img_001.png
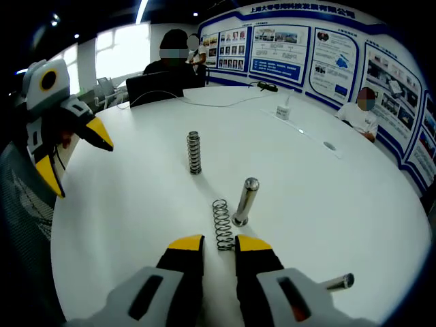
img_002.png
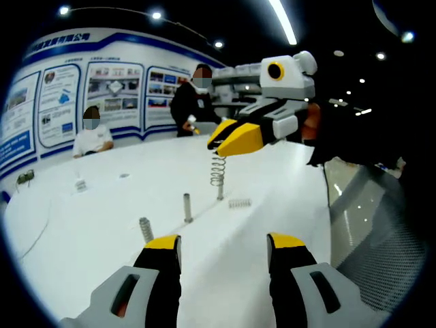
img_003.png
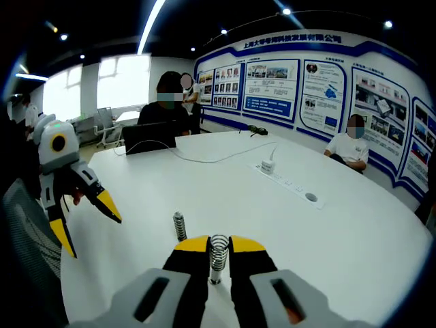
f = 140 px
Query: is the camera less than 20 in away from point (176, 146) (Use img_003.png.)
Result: No
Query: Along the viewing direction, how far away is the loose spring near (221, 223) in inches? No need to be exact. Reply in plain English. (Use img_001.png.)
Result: Around 5 in.
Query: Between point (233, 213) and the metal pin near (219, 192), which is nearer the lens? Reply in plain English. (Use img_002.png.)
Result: Point (233, 213) is the nearer one.
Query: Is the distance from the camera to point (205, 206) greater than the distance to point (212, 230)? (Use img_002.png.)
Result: Yes
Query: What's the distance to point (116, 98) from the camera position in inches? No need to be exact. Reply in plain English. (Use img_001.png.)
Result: The depth is 66 in.
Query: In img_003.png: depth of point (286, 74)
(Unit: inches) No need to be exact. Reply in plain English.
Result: Roughly 68 in.
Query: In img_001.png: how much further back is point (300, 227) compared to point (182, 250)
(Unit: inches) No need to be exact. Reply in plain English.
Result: Close to 2 in.
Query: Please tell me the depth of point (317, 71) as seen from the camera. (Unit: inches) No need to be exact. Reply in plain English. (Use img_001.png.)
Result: Depth: 51 in.
